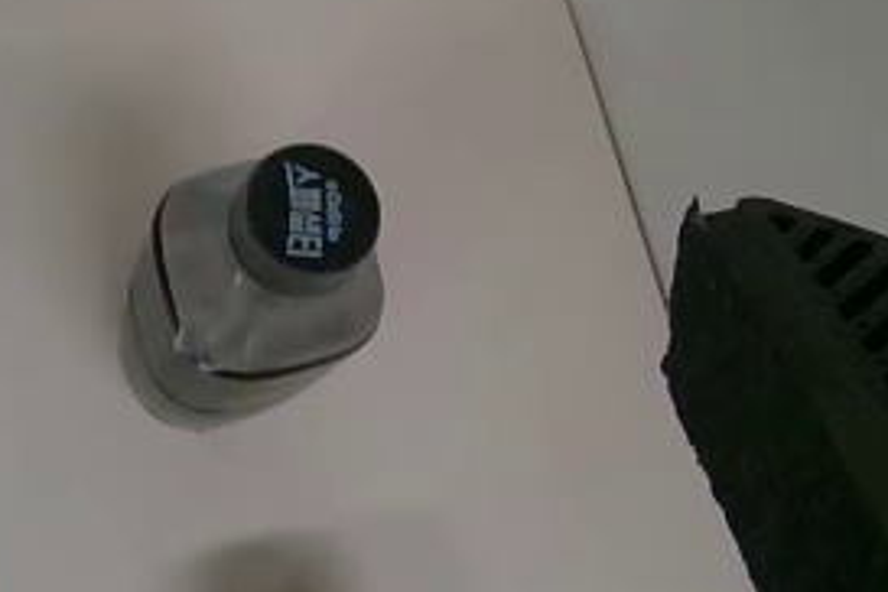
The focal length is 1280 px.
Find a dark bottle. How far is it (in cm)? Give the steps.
Pixel: (255, 287)
Endpoints: (215, 170), (289, 392)
Span in pixels = sqrt((289 - 215)^2 + (392 - 170)^2) = 234 px
Physical span ≈ 7.1 cm
Distance = focal length * physical span / span in pixels = 1280 * 7.1 / 234 = 38.8 cm
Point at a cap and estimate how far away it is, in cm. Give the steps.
Pixel: (307, 209)
Endpoints: (250, 273), (356, 167)
Span in pixels = sqrt((356 - 250)^2 + (273 - 167)^2) = 150 px
Physical span ≈ 4.1 cm
Distance = focal length * physical span / span in pixels = 1280 * 4.1 / 150 = 35.0 cm
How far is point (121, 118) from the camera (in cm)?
52.0
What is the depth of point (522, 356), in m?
0.531
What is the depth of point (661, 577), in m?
0.512
